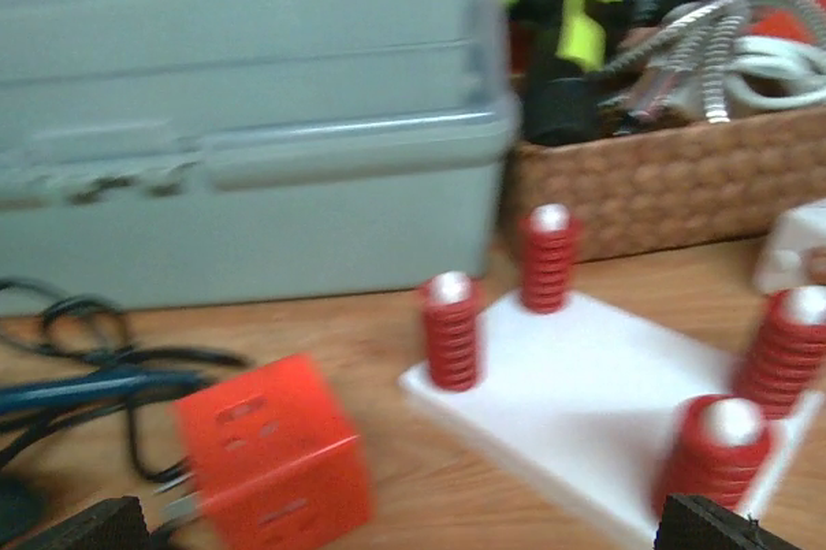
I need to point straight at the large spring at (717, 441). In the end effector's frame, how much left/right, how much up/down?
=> The gripper should go 100 mm right and 31 mm down.
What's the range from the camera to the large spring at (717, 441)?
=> Around 168 mm.
